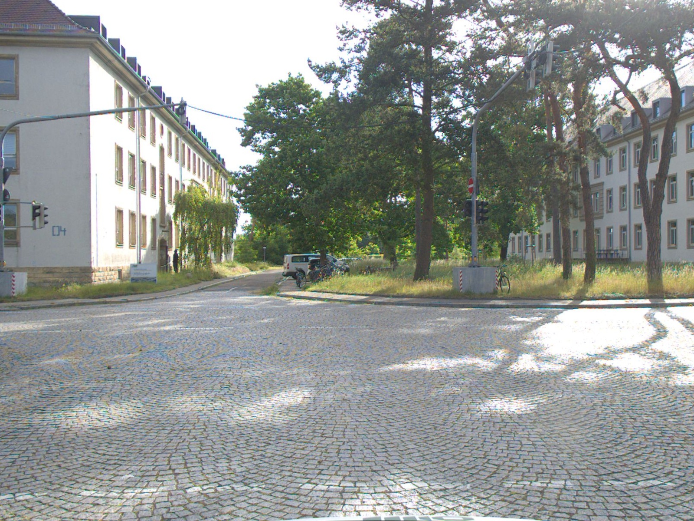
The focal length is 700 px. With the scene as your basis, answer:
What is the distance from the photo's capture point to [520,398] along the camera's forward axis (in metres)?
7.60

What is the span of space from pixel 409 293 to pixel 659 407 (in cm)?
1941

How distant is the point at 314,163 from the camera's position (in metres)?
42.5

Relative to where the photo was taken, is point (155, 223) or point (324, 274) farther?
point (155, 223)

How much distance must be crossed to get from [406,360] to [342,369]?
48.8 inches

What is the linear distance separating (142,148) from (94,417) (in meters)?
42.1

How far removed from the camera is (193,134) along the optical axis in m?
72.6

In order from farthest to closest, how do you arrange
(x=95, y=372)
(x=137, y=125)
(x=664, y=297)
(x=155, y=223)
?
1. (x=155, y=223)
2. (x=137, y=125)
3. (x=664, y=297)
4. (x=95, y=372)

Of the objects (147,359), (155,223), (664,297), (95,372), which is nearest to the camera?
(95,372)

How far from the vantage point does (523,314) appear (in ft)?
60.5

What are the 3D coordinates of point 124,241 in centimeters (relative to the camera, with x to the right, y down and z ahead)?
(-1313, -107, 4214)

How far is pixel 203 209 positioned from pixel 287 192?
14.2 metres

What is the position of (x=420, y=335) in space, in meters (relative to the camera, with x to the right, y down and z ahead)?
(1.46, 1.42, 13.90)

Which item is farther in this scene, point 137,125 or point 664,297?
point 137,125

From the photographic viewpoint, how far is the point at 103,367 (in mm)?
10217

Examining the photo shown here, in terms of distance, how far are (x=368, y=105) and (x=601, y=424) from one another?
2475 cm

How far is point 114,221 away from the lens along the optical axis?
40047 mm

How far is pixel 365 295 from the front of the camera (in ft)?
91.1

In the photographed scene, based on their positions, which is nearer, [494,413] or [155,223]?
[494,413]

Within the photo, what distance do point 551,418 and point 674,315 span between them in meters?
12.9

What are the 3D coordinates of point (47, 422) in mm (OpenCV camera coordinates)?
(-2841, 1470, 6820)

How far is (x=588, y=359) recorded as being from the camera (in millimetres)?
10654

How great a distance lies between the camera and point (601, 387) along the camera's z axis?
8292 mm
